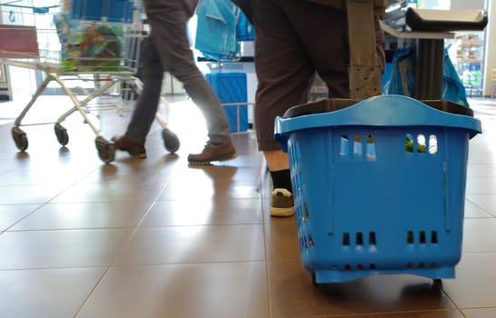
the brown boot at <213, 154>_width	11 cm.
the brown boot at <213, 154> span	27 cm.
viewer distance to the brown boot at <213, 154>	399 cm.
